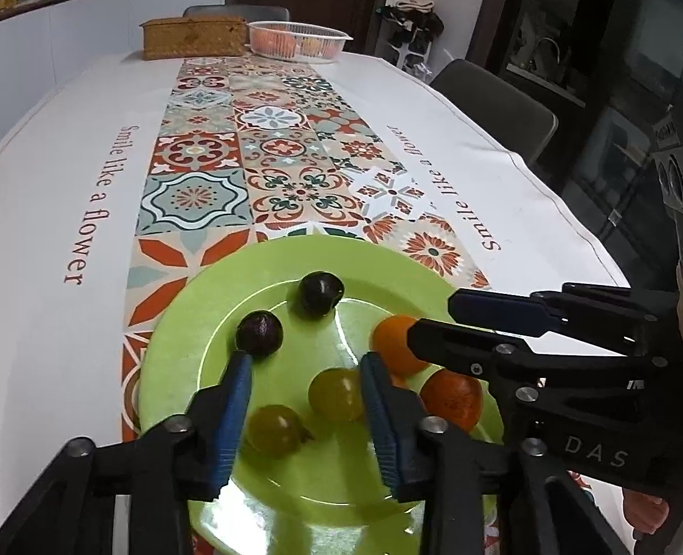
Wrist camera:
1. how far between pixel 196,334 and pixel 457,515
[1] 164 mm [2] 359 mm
1
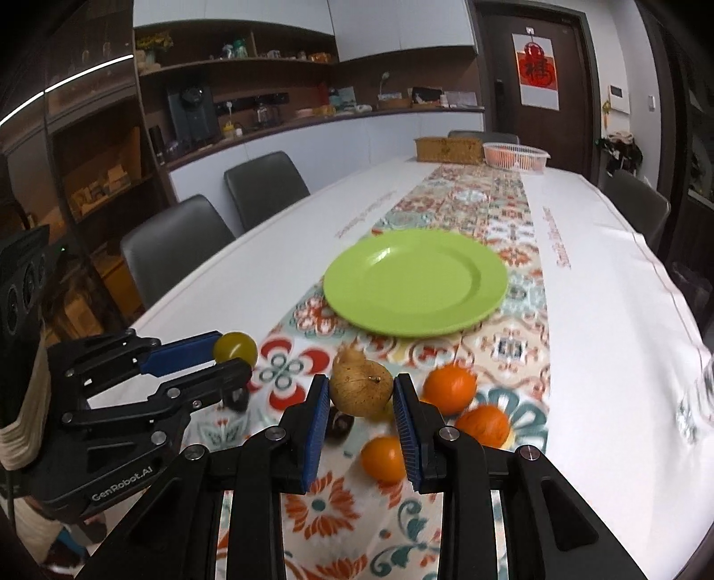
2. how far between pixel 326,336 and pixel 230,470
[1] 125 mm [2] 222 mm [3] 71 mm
2
